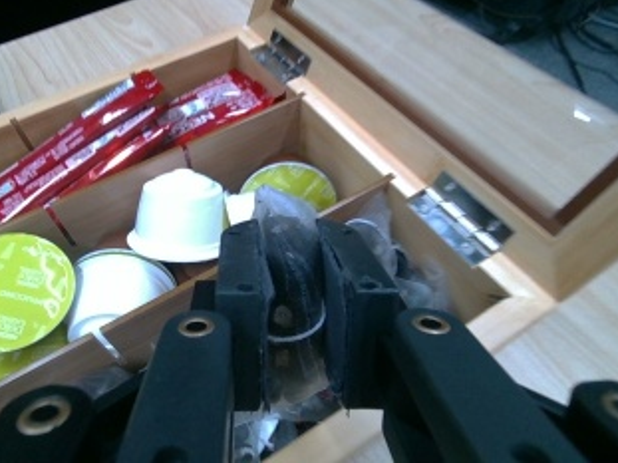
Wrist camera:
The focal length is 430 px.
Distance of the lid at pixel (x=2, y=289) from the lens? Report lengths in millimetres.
174 millimetres.
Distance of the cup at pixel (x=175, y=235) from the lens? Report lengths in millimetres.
191 millimetres.
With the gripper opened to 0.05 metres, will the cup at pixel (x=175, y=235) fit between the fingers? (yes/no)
Yes.
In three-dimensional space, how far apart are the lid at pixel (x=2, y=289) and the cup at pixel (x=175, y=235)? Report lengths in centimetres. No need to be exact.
7 centimetres.
